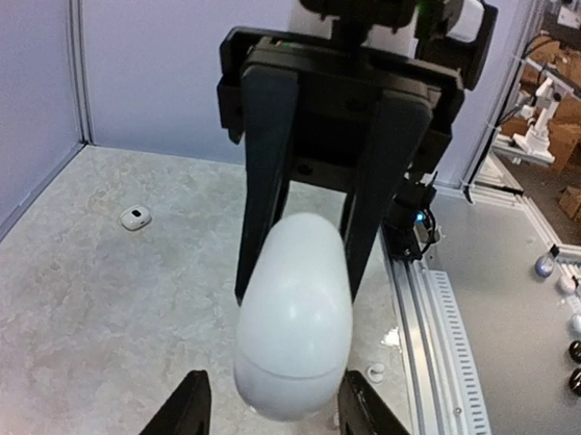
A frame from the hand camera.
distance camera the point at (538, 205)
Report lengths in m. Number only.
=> 2.615
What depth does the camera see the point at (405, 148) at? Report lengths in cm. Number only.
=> 11.2
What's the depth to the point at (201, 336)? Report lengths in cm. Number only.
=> 45.8
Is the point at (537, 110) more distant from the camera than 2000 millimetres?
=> no
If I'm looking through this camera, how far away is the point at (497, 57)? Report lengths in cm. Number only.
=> 67.2
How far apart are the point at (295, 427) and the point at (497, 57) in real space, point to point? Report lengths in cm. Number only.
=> 83.5
